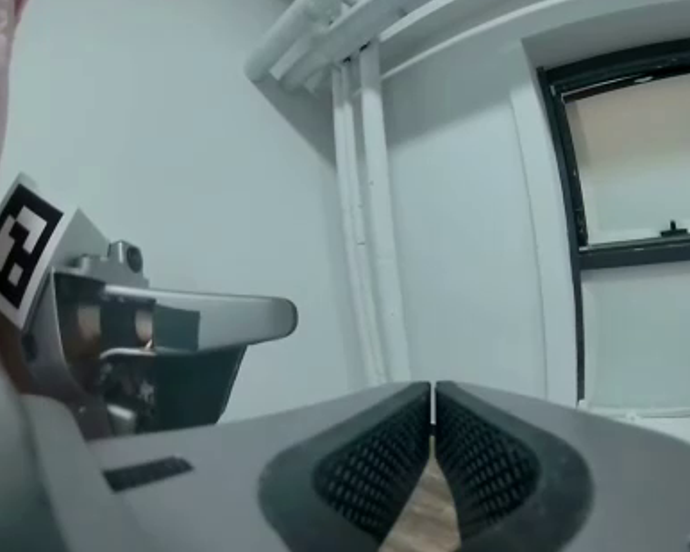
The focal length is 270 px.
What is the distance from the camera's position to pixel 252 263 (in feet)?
4.068

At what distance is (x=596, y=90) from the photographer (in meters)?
0.640

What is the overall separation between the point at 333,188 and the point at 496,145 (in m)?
0.916

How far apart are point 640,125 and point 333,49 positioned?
139.1cm

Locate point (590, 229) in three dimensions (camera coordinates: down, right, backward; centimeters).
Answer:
(-18.2, 102.4, -82.0)

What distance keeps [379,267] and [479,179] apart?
0.524m

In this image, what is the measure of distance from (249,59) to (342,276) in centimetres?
120.9

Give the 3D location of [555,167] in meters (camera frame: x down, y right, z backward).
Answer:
(-0.379, 0.709, -0.695)

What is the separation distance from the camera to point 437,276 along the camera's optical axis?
43.92 inches

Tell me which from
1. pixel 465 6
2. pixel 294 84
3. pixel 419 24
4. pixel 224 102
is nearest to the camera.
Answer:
pixel 465 6

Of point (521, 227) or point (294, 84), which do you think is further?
point (294, 84)

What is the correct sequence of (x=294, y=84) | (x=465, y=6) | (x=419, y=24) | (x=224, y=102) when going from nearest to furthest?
(x=465, y=6) → (x=419, y=24) → (x=224, y=102) → (x=294, y=84)

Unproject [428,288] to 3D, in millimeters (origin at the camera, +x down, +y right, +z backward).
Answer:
(60, 364, -1163)

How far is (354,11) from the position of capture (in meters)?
0.819

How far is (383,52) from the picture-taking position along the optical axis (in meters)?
1.091

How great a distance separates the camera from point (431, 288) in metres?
1.146

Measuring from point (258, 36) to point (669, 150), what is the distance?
2.073 metres

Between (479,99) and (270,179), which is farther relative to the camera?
(270,179)

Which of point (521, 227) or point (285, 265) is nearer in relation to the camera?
point (521, 227)

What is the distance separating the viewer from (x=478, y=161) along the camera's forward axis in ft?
2.906

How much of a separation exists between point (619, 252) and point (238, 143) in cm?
174.0

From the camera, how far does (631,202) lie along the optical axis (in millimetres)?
661

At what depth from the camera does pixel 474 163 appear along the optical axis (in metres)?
0.898
